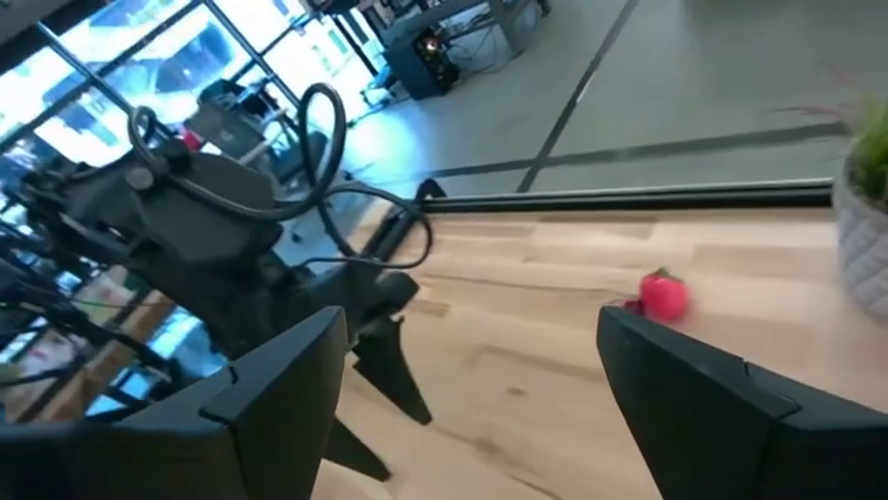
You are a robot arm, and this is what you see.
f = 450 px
The forward distance from the fingertips along the tool axis to the red fruit at 661,289 is 312 mm.
The lateral offset of the red fruit at 661,289 from the gripper fingertips is 209 mm to the right.
